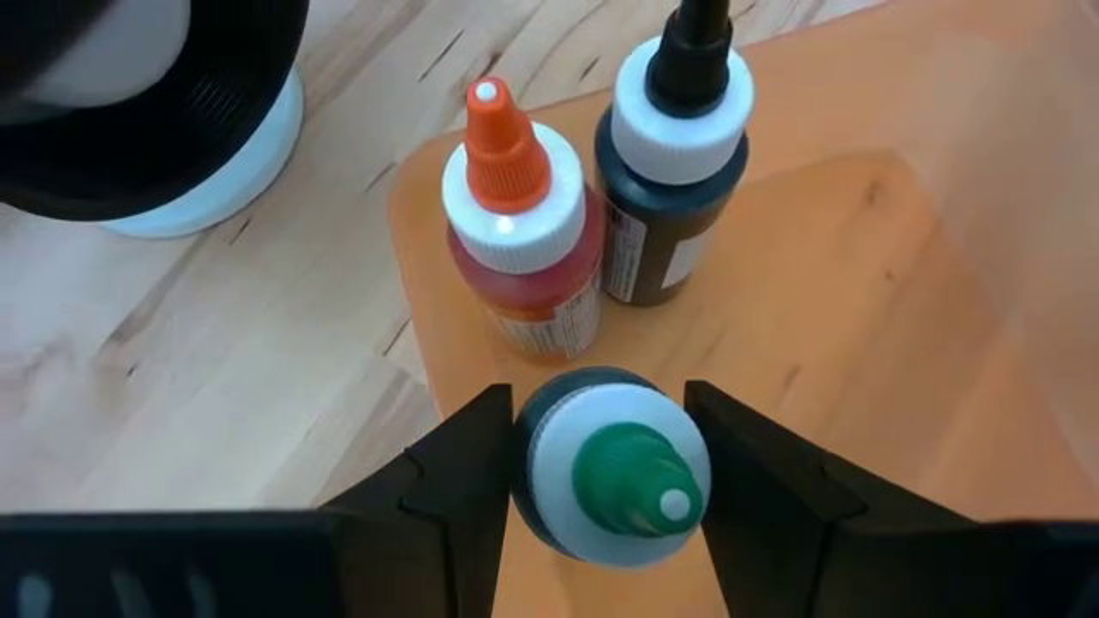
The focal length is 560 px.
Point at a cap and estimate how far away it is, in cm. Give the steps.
Position in the image: (639, 495)
Opposite edges: (607, 428), (657, 536)
Span in the image = √((657 − 607)² + (536 − 428)²) = 119 px
True span ≈ 1.6 cm
Distance = focal length × true span / span in the image = 560 × 1.6 / 119 = 7.5 cm
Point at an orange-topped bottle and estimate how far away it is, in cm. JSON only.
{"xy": [524, 212], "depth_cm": 10.1}
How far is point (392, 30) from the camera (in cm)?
24.5
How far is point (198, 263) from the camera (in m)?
0.220
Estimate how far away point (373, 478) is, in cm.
6.8
